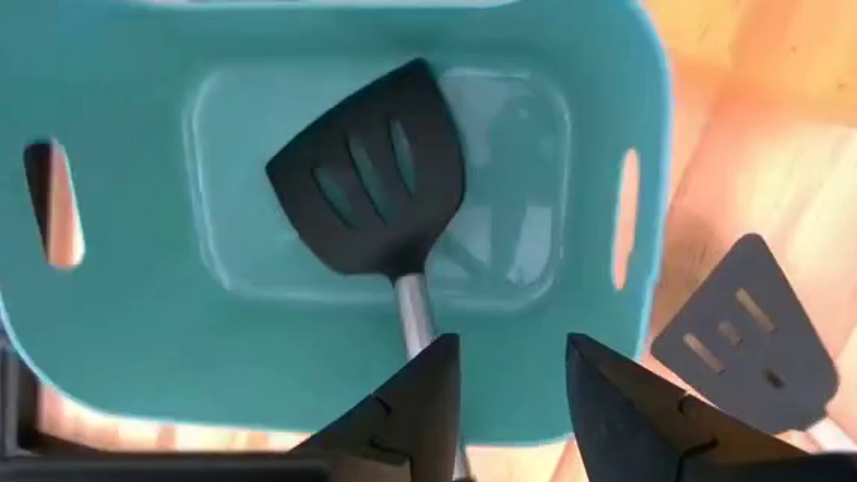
gripper has to go right for the teal tray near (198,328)? Answer yes or no.
no
Please find the distance between the spatula near (365,173) and the gripper's fingertips. Tell me briefly.
approx 19.7 centimetres
How far away from the viewer does the teal tray sit? Tell me briefly.
It's 28.0 centimetres away.
